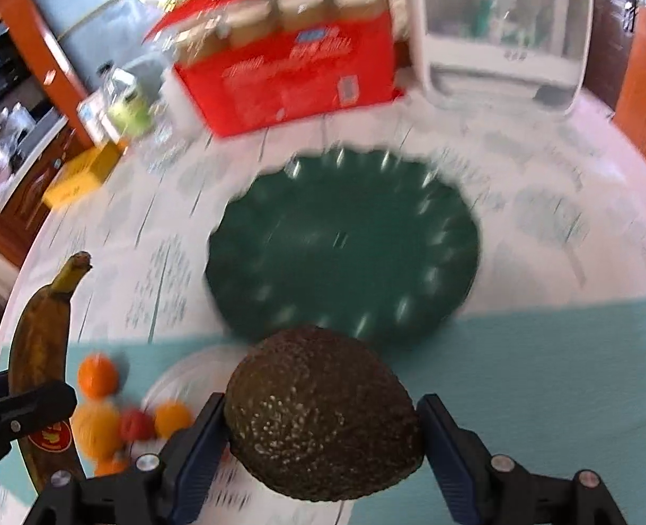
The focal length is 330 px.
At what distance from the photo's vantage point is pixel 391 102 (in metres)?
0.436

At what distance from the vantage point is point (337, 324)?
24.4cm

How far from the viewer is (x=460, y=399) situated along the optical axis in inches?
7.80

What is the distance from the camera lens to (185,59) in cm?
32.6

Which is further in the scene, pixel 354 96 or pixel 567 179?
pixel 354 96

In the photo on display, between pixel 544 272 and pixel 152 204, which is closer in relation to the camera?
pixel 544 272

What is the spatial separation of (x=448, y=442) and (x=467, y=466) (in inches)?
0.45

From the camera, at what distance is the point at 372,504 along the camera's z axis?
168 mm

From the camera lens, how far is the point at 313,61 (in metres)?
0.359

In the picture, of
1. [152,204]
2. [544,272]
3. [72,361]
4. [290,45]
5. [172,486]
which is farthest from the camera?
[152,204]

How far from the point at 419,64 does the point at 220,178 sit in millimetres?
317

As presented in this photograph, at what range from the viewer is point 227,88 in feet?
1.222

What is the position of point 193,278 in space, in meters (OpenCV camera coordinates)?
(-0.131, 0.013, 0.310)

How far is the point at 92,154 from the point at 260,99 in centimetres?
38.8

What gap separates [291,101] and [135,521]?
1.512ft

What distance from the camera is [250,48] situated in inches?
12.93

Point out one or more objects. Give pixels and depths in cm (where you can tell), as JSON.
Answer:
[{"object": "white appliance", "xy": [503, 38]}, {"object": "dark green scalloped plate", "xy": [344, 250], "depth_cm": 28.2}]

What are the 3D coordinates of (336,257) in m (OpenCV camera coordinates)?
(0.011, -0.005, 0.280)
